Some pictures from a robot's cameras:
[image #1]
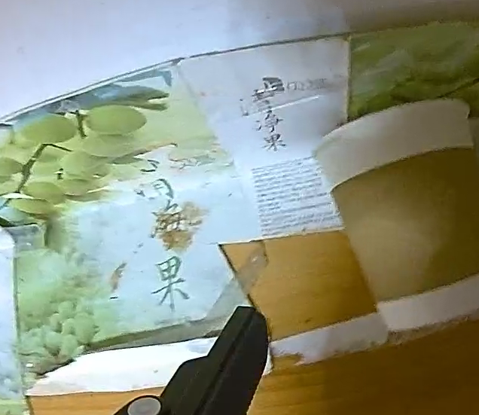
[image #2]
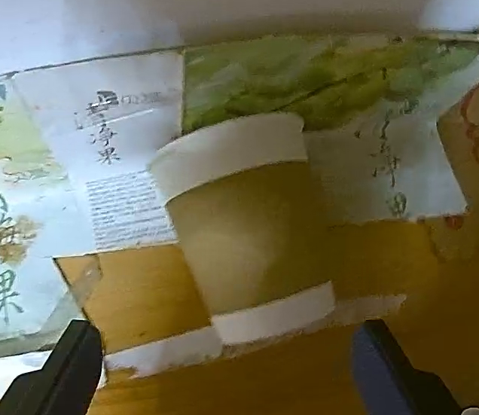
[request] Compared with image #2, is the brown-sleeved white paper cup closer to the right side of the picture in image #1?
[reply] yes
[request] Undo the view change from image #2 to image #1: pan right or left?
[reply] right
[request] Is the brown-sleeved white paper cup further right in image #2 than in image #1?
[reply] no
